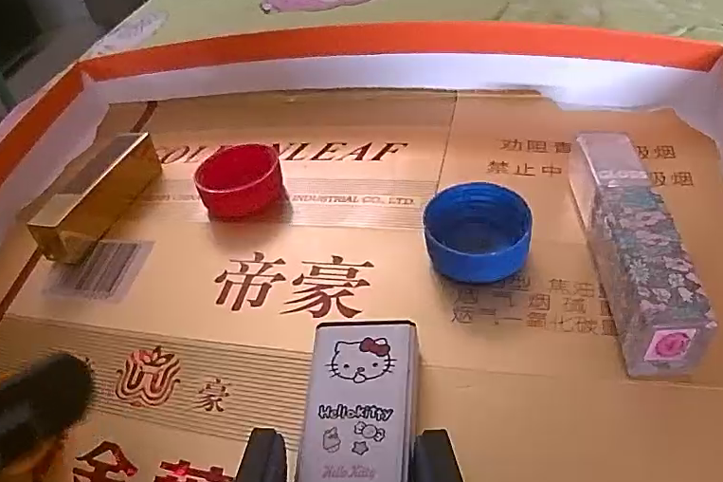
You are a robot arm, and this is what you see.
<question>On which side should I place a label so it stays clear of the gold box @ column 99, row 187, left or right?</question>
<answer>Right.</answer>
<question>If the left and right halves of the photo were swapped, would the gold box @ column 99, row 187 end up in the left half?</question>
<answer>No.</answer>
